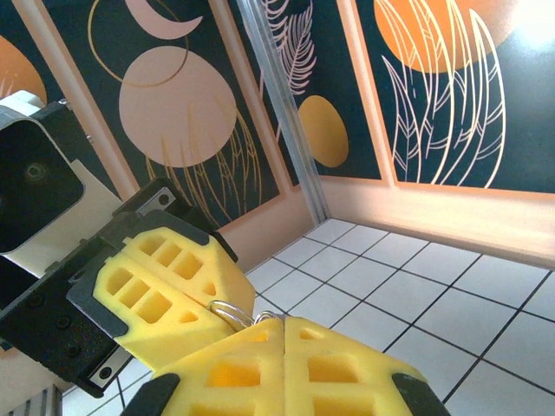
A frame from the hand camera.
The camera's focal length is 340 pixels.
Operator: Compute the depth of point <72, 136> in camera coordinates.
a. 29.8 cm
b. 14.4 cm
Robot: b
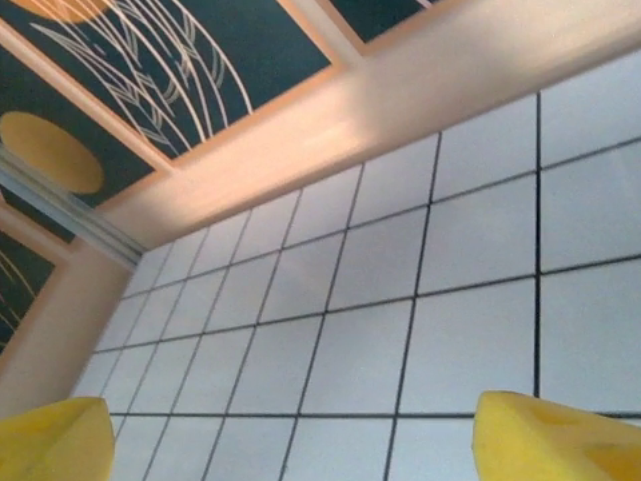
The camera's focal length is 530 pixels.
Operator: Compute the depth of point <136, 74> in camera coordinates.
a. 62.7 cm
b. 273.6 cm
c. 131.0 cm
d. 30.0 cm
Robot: a
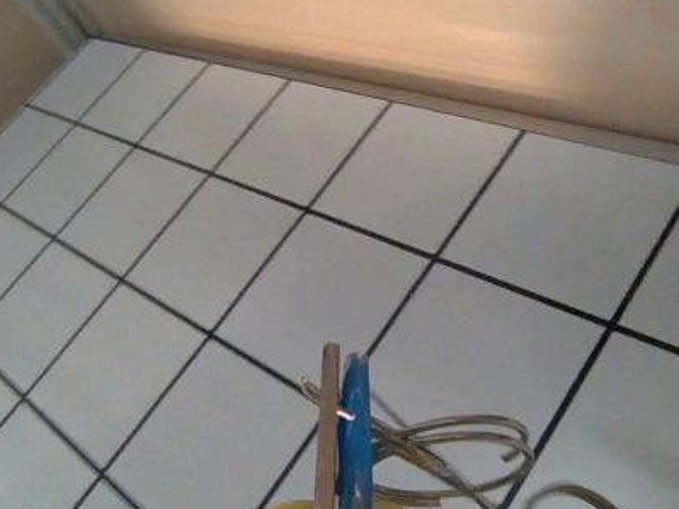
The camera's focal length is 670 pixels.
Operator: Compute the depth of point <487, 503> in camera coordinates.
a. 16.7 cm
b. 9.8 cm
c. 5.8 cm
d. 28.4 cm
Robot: d
